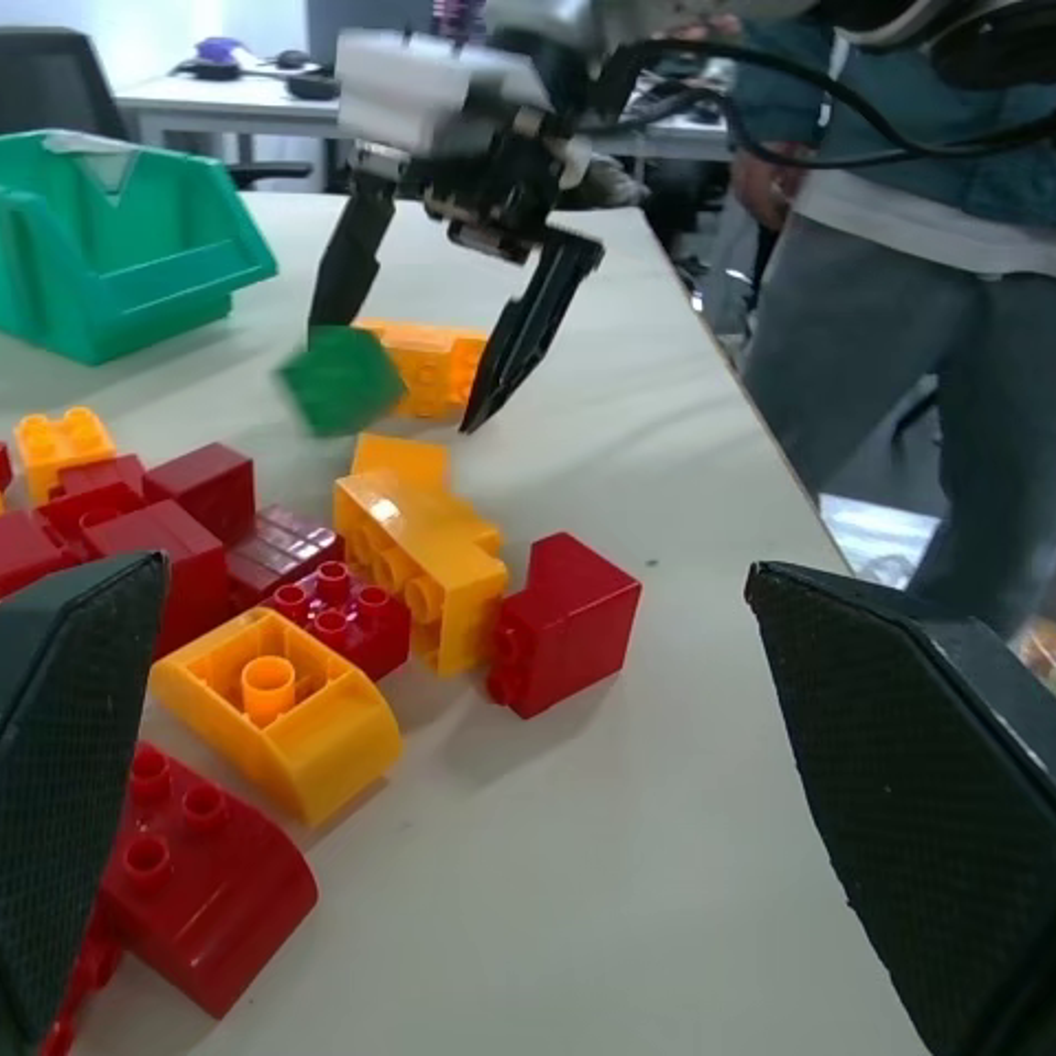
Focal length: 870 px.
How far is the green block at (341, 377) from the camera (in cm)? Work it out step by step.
Real size: about 3.9 cm
Endpoints: (297, 404), (384, 352)
Size in the image = sqrt((384 - 297)^2 + (404 - 352)^2) = 101 px
Depth = focal length * real size / size in the image = 870 * 3.9 / 101 = 33.6 cm
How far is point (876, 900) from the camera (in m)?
0.08
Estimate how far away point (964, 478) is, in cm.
88.4
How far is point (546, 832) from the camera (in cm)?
20.0
